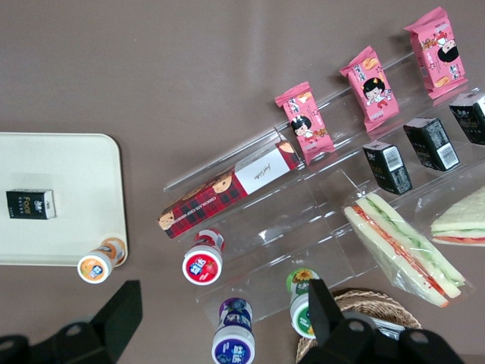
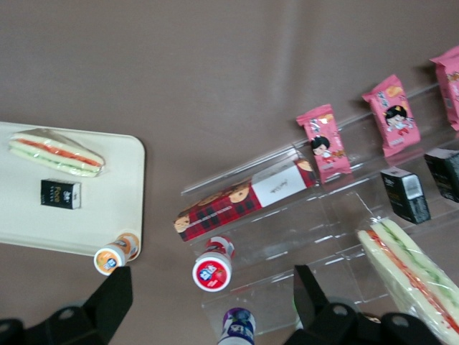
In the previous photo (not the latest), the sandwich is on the right.
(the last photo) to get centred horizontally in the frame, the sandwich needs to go right.
